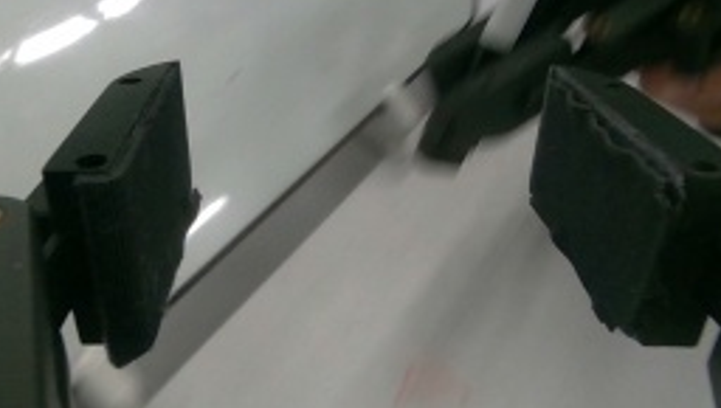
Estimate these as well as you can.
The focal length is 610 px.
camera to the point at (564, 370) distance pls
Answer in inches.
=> 9.8
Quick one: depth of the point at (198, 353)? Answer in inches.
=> 8.9
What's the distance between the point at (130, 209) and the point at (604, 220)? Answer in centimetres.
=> 6.9
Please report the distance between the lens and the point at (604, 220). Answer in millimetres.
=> 95
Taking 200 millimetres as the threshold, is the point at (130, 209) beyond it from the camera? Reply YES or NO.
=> NO
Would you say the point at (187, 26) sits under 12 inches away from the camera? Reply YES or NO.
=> YES
